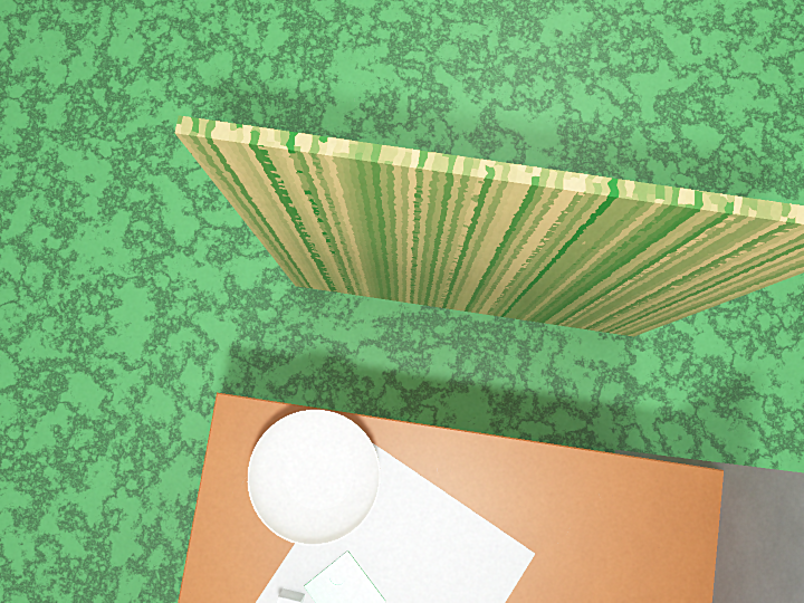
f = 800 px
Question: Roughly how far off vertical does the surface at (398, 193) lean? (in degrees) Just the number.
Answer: 0

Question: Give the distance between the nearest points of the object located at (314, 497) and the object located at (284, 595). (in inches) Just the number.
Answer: 3

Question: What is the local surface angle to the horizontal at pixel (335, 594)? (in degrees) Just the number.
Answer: 0

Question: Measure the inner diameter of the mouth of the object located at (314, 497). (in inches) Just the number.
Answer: 7

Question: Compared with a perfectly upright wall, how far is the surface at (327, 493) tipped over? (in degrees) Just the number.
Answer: 90

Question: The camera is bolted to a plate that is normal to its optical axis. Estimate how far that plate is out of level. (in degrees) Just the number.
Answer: 9

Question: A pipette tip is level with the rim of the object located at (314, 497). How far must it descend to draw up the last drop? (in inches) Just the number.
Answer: 3

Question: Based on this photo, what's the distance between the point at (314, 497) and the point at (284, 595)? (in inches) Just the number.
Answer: 5

